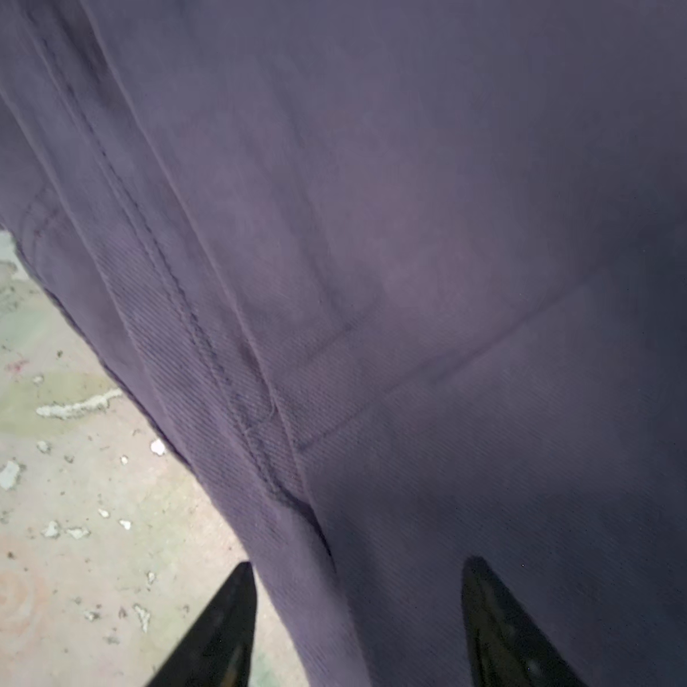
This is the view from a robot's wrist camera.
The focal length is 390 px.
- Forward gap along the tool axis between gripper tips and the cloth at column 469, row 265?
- 7.0 centimeters in the pointing direction.
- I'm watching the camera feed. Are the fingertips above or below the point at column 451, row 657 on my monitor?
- The fingertips appear above the point at column 451, row 657 in the camera image.
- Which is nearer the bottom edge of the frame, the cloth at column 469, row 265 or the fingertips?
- The fingertips are closer to the bottom edge than the cloth at column 469, row 265.
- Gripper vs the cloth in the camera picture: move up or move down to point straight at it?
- Up from the camera's view.
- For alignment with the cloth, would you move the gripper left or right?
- That's right.
